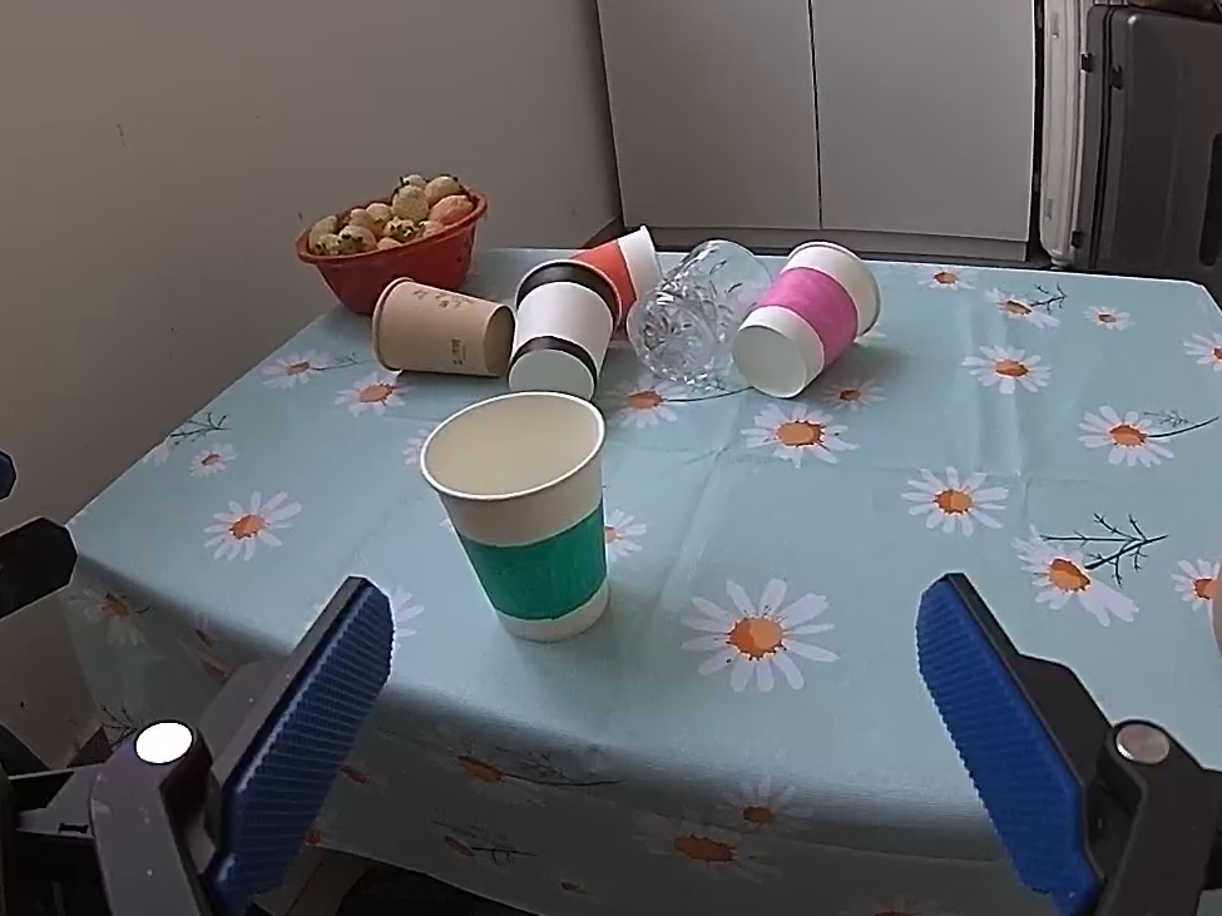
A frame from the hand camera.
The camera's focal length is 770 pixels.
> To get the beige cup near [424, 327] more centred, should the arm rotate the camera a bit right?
No
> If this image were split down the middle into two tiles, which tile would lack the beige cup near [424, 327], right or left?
Right
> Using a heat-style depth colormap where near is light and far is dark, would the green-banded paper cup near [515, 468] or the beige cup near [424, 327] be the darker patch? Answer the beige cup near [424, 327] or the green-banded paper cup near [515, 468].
The beige cup
